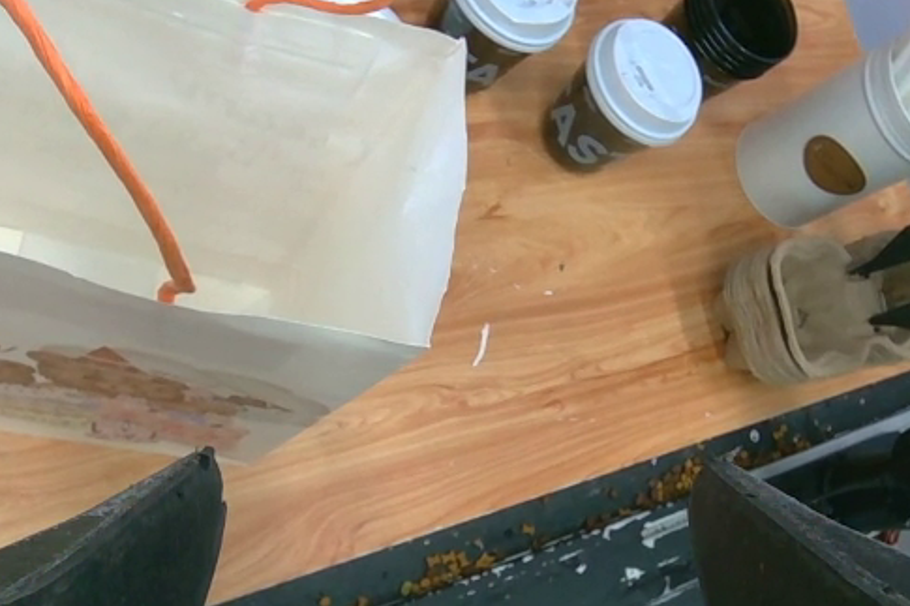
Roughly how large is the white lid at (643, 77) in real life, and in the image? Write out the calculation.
Real size ≈ 8.7 cm
Opposite edges: (615, 21), (674, 139)
Size in the image = √((674 - 615)² + (139 - 21)²) = 132 px
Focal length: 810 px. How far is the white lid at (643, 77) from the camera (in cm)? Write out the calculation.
Depth = focal length × real size / size in the image = 810 × 8.7 / 132 = 53.4 cm
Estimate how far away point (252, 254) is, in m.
0.440
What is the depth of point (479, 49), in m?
0.529
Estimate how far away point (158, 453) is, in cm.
45.2
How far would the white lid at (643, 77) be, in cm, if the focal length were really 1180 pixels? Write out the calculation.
Depth = focal length × real size / size in the image = 1180 × 8.7 / 132 = 77.8 cm
